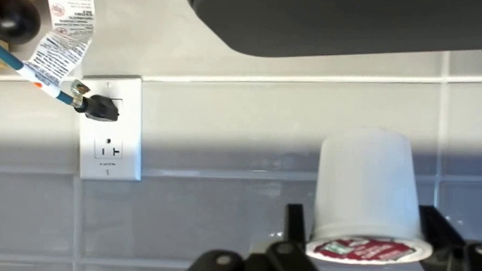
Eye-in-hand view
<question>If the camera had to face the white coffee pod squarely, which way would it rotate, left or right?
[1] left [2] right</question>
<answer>2</answer>
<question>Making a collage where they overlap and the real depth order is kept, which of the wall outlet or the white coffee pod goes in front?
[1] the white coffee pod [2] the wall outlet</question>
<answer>1</answer>
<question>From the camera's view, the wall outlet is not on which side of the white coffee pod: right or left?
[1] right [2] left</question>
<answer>1</answer>
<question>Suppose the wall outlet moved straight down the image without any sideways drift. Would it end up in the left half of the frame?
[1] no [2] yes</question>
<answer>2</answer>
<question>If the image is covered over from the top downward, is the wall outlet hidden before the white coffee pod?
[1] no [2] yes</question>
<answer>2</answer>
